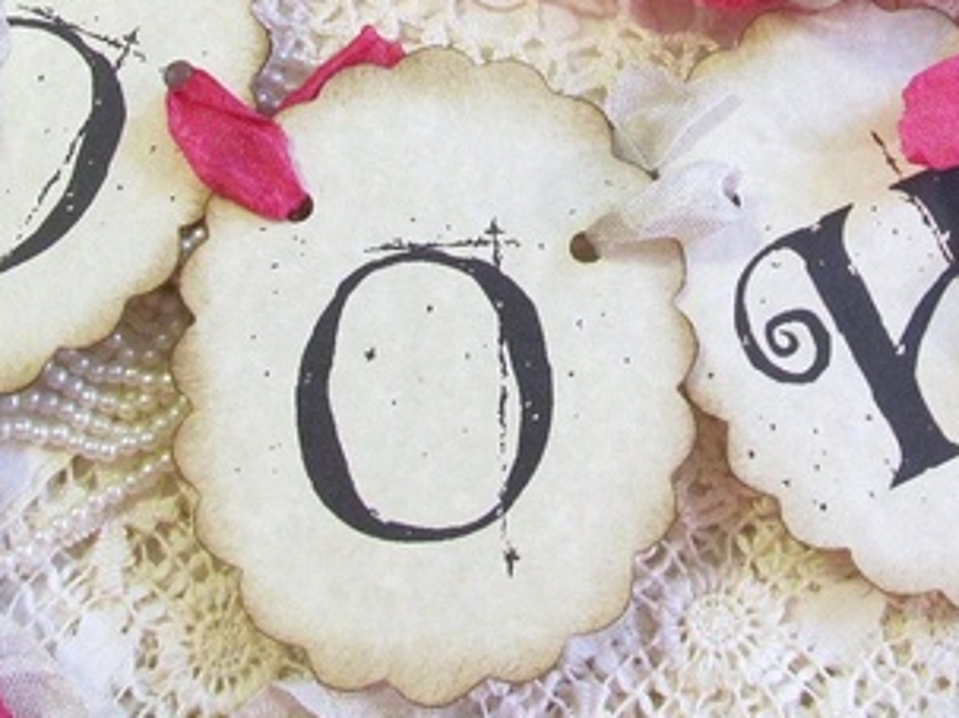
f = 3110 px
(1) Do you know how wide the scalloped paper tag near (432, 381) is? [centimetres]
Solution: 6.7 cm
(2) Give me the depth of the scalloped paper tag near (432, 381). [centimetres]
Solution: 41.3 cm
